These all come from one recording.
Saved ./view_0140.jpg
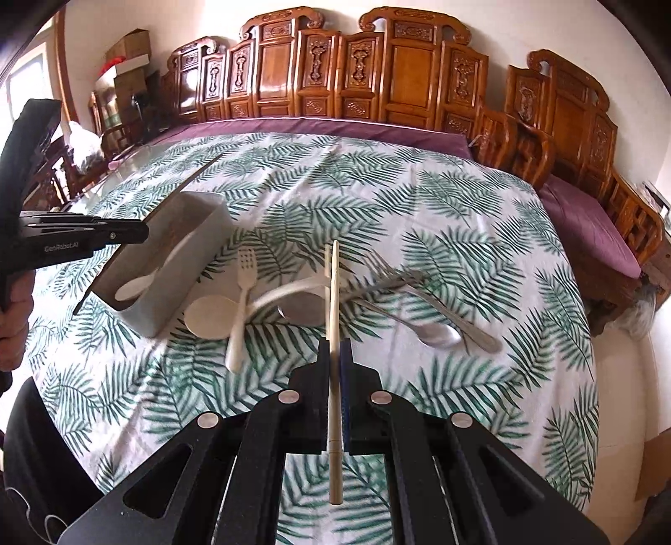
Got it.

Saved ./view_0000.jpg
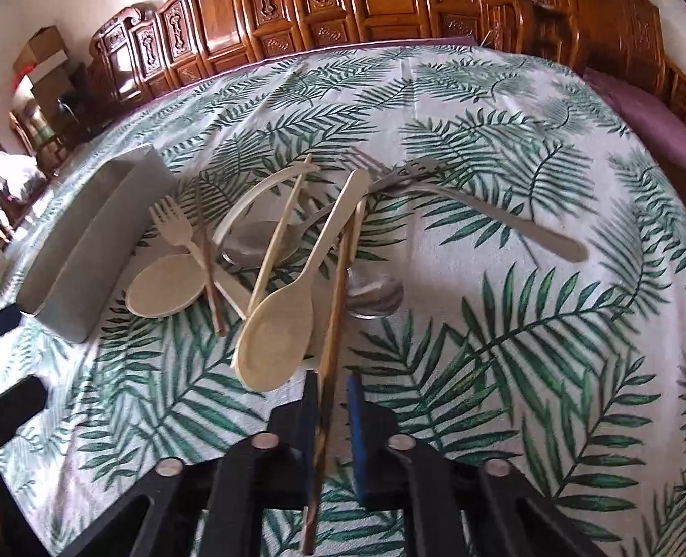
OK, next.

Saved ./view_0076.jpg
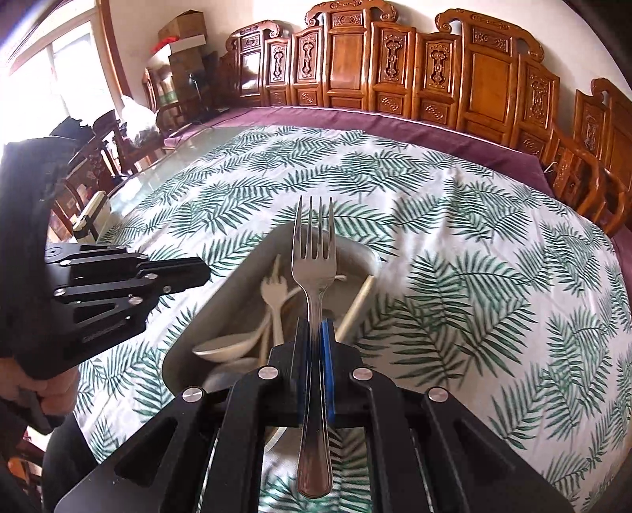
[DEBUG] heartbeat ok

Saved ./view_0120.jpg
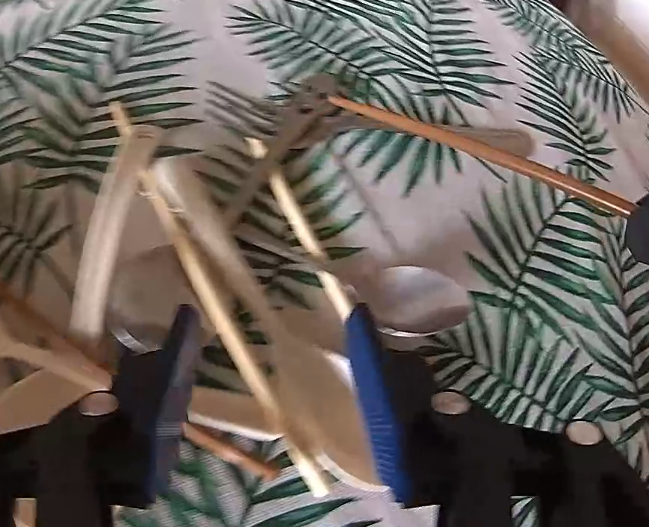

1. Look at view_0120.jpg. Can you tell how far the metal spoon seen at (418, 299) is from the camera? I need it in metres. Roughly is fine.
Roughly 0.17 meters.
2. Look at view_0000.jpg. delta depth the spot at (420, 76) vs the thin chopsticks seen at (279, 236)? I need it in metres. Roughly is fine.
Roughly 0.15 meters.
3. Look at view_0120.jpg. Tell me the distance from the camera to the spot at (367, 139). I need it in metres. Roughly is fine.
Roughly 0.22 meters.
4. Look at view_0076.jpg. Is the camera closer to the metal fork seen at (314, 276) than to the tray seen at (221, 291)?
Yes.
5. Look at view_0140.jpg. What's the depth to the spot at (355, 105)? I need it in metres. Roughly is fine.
Roughly 1.02 meters.
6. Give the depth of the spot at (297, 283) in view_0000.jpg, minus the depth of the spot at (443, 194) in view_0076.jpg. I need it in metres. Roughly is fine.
-0.18 meters.
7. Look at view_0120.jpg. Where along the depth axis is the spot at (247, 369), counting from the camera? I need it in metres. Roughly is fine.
Roughly 0.15 meters.
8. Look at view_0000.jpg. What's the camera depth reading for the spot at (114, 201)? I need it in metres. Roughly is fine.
Roughly 0.21 meters.
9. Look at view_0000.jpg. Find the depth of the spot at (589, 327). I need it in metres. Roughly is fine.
Roughly 0.13 meters.
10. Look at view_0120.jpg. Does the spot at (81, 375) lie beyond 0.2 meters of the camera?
No.
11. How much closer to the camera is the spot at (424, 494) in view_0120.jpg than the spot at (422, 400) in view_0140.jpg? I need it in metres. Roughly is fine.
0.13 meters.
